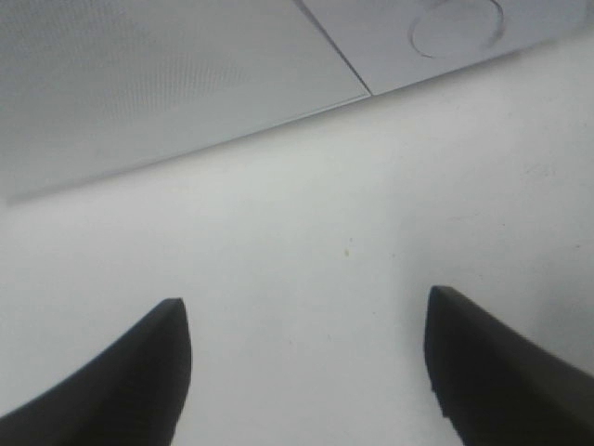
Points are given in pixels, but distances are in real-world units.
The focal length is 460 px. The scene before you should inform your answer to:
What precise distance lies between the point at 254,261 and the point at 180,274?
45mm

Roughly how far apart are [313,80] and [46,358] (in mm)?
231

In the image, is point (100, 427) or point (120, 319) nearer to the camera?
point (100, 427)

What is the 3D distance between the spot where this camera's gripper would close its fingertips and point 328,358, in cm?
10.0

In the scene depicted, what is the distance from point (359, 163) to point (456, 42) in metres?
0.073

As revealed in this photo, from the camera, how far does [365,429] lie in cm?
19.8

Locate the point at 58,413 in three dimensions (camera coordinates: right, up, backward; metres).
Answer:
(-0.036, -0.031, -0.071)

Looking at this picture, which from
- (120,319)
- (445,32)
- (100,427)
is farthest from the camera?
(120,319)

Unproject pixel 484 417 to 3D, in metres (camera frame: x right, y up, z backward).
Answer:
(0.035, -0.040, -0.089)

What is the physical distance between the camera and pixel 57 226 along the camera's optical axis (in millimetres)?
320

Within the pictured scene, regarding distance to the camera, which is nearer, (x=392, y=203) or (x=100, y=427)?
(x=100, y=427)

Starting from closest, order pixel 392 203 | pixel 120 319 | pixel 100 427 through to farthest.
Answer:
pixel 100 427 → pixel 392 203 → pixel 120 319

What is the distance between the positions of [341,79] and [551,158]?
0.332 feet

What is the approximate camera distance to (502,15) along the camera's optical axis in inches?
6.85

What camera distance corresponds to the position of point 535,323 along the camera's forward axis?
0.620ft

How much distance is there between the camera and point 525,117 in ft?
0.715

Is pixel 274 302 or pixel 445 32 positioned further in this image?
pixel 274 302

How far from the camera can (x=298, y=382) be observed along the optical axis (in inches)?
8.39

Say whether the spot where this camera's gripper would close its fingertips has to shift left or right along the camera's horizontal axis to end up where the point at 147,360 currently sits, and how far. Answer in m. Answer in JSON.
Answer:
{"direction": "left", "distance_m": 0.030}

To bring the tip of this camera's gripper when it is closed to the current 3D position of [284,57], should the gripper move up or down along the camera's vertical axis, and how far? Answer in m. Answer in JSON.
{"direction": "up", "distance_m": 0.098}

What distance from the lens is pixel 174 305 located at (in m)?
0.111

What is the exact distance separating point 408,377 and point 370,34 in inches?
5.66

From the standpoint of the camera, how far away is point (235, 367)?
0.226 meters

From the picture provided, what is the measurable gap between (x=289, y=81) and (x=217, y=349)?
0.137 meters

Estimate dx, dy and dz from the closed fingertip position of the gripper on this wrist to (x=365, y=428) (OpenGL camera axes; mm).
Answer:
(28, -63, -77)

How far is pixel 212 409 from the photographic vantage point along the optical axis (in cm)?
22.3

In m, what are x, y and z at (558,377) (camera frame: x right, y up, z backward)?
(0.042, -0.028, -0.076)
